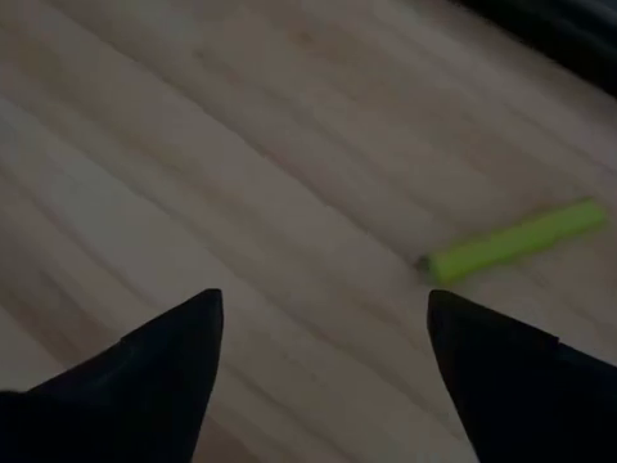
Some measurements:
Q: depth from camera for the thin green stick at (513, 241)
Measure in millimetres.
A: 195 mm.
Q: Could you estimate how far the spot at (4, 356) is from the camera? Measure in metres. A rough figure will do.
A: 0.20 m.
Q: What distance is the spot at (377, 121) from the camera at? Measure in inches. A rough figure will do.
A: 9 in.
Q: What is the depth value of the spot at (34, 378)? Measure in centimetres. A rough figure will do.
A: 20 cm.
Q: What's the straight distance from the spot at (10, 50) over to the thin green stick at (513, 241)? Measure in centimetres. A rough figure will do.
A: 29 cm.
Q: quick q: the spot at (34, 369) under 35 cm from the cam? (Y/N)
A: Y.
